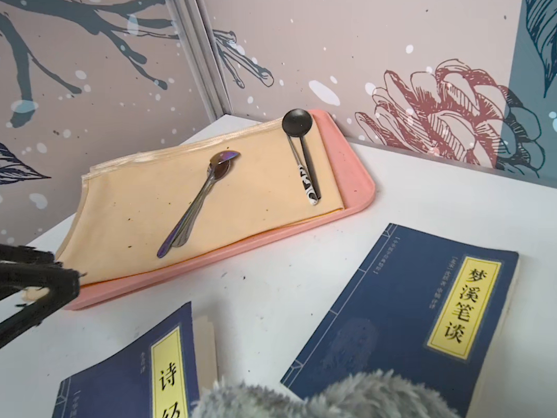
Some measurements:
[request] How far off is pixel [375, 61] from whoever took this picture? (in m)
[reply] 0.484 m
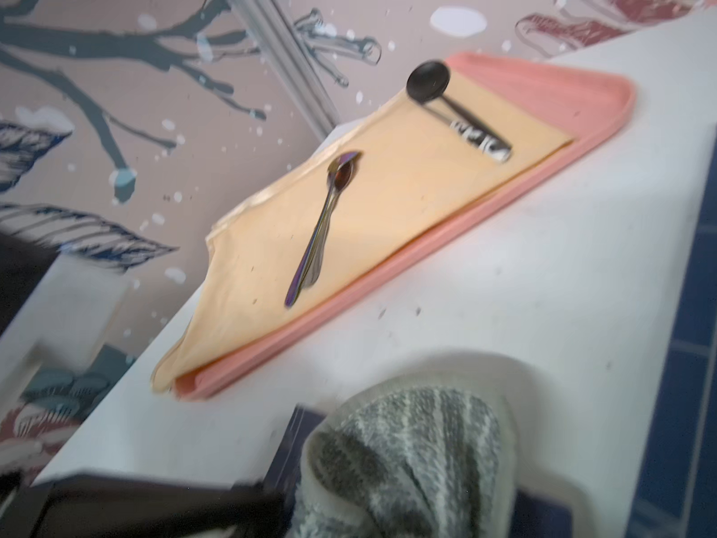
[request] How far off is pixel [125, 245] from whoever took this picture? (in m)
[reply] 0.401 m
